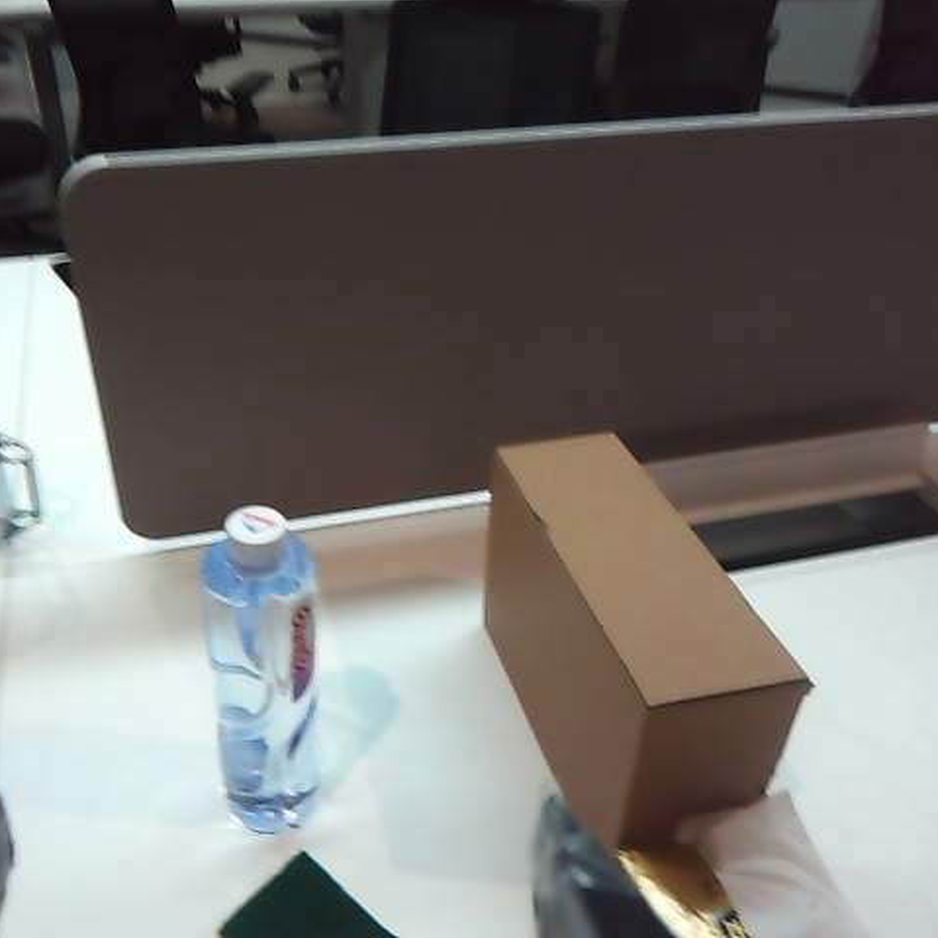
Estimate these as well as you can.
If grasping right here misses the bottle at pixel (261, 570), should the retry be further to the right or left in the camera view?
left
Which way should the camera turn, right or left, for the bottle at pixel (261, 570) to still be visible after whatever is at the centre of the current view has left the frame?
left
